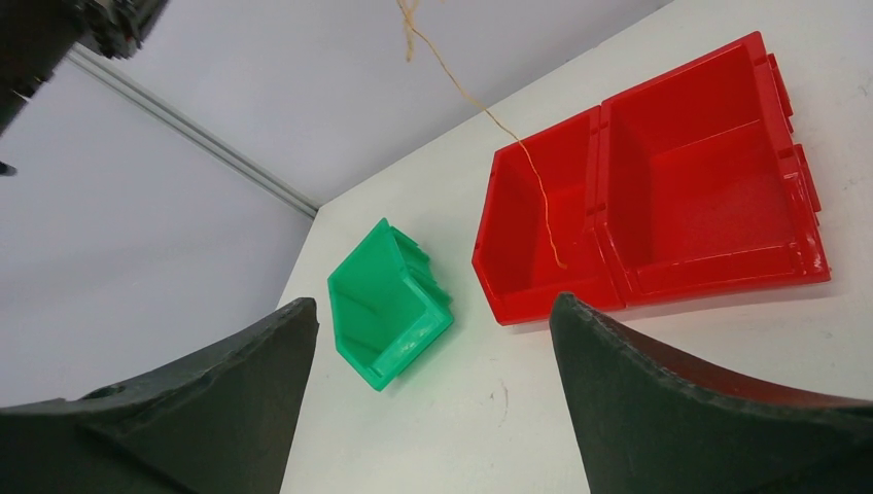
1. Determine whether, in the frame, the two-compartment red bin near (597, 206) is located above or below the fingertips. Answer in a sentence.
The two-compartment red bin near (597, 206) appears above the fingertips in the frame.
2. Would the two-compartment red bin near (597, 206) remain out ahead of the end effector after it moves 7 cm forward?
Yes.
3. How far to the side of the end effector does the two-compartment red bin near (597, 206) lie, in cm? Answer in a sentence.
The arm's lateral step to align the jaws with the two-compartment red bin near (597, 206) is 12 cm to the right.
